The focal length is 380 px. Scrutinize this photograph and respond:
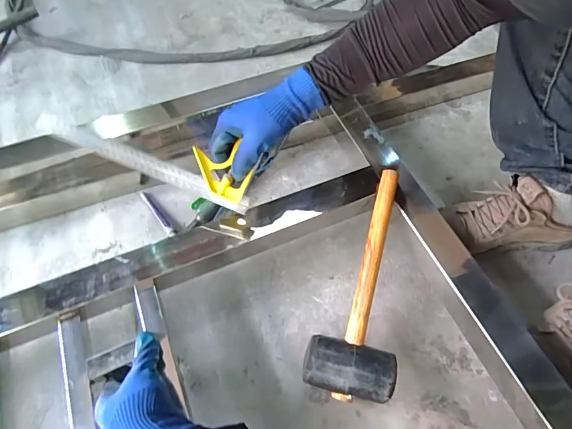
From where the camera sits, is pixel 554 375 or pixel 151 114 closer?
pixel 554 375

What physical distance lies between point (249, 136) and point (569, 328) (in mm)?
491

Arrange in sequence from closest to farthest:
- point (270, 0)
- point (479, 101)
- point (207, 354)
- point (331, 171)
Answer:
point (207, 354)
point (331, 171)
point (479, 101)
point (270, 0)

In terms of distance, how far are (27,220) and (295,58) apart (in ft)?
2.103

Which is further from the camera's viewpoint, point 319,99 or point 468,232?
point 468,232

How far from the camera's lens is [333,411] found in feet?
1.638

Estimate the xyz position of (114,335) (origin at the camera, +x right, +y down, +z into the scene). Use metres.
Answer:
(-0.249, 0.176, 0.547)

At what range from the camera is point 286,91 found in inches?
18.37

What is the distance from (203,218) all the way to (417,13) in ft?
1.379

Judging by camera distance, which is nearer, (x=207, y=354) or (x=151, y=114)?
(x=207, y=354)

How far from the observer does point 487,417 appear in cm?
49.8

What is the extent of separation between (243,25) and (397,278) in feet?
2.351

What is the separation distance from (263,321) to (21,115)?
65.9cm

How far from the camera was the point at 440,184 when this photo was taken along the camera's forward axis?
691 mm

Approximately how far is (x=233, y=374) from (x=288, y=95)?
37.9 cm

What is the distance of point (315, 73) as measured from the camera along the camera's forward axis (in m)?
0.455

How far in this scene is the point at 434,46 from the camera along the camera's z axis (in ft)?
1.464

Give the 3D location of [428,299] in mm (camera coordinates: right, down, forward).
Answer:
(217, 129, 575)

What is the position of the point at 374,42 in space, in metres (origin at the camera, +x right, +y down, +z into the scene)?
(0.105, -0.204, 0.448)

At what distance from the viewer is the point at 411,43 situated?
1.462ft

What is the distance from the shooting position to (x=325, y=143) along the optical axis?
0.740 m

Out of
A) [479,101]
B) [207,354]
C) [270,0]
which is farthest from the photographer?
[270,0]

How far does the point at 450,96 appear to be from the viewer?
813 mm
